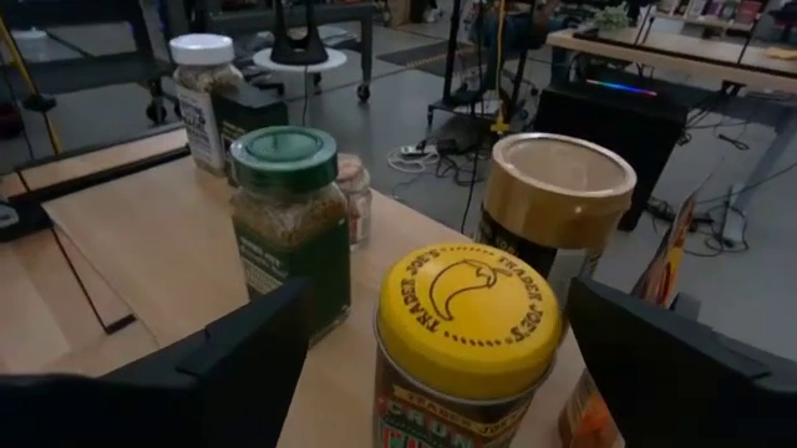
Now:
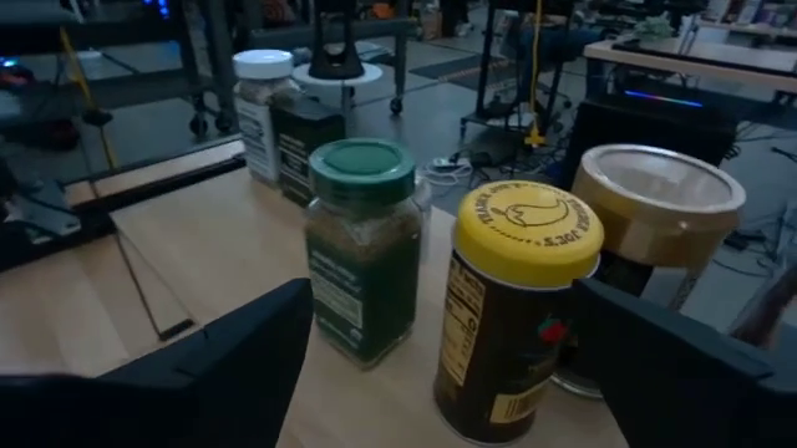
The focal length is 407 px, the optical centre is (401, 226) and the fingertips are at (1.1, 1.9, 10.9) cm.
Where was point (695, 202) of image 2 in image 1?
[590, 187]
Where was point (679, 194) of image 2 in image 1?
[576, 180]
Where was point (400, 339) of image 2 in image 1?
[336, 322]
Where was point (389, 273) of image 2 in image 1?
[316, 258]
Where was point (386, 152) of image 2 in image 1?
[308, 139]
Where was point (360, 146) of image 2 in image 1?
[283, 133]
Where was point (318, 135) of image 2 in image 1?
[259, 122]
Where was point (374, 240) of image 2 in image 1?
[296, 226]
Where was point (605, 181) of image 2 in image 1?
[511, 168]
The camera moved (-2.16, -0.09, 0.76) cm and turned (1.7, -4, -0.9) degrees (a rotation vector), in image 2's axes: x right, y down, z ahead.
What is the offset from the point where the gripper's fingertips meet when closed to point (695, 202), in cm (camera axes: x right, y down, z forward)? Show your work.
Same point in image 1: (590, 187)
Lens distortion: small
With the camera's turn undone = (590, 187) rotated by (-1.7, 4, 0.9) degrees = (626, 201)
Parallax in x = 626 - 695 = -69 px
Pixels from centre = 626 - 401 = 225 px
Depth = (focal length * move right - pixels from centre * move ahead) / parallax = (407 * (-2.16) - 225 * 0.76) / (-69) = (-879.12 - 171) / (-69) = -1050.12 / (-69) = 15.2 cm
Right of the camera = (x - centre x) * depth / focal length = (695 - 401) * 15.2 / 407 = 11.0 cm
Down from the camera = (y - centre y) * depth / focal length = (202 - 226) * 15.2 / 407 = -0.9 cm
From the fingertips = (right, down, depth) - fingertips = (11.0, -0.9, 15.2) - (1.1, 1.9, 10.9) = (9.9, -2.8, 4.3) cm
Between the fingers? no
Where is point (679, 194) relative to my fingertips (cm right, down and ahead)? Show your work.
Same point in image 1: (576, 180)
Lens distortion: small
With the camera's turn undone = (576, 180) rotated by (-1.7, 4, 0.9) degrees = (611, 194)
Parallax in x = 611 - 679 = -68 px
Pixels from centre = 611 - 401 = 210 px
Depth = (focal length * move right - pixels from centre * move ahead) / parallax = (407 * (-2.16) - 210 * 0.76) / (-68) = (-879.12 - 159.6) / (-68) = -1038.72 / (-68) = 15.3 cm
Right of the camera = (x - centre x) * depth / focal length = (679 - 401) * 15.3 / 407 = 10.5 cm
Down from the camera = (y - centre y) * depth / focal length = (194 - 226) * 15.3 / 407 = -1.2 cm
From the fingertips = (right, down, depth) - fingertips = (10.5, -1.2, 15.3) - (1.1, 1.9, 10.9) = (9.4, -3.1, 4.4) cm
Between the fingers? no
